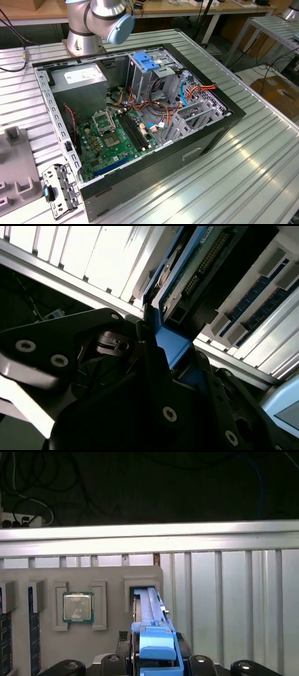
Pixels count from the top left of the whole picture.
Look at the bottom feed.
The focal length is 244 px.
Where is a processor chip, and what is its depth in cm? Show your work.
Pixel: (78, 607)
Opposite edges: (62, 607), (92, 607)
Apparent span = 92 - 62 = 30 px
Physical span ≈ 3.5 cm
Depth = focal length × physical span / apparent span = 244 × 3.5 / 30 = 28.5 cm
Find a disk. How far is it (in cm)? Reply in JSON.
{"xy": [150, 609], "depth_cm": 18.8}
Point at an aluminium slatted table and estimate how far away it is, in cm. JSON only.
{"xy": [249, 600], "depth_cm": 31.6}
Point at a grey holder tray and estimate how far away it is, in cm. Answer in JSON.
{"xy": [111, 578], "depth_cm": 30.3}
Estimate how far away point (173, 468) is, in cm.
114.4
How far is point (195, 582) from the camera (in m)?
0.314
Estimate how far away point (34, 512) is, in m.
1.134
